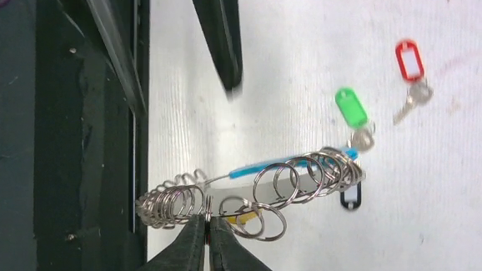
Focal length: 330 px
Q: Say the red-tagged key at (407, 51) is blown rightward. Does it drift toward the middle or the edge of the image?
A: the edge
Q: Moving the green-tagged key at (354, 115) away from the photo's centre by pushing: which side is the pusher on, left or right?
A: left
Q: Which is horizontally closer to the image's left edge, the red-tagged key at (407, 51) or the blue segment?
A: the blue segment
Q: In a left-right mirrored copy of the photo, which side of the blue segment is the green-tagged key at (354, 115) on, right or left?
A: left
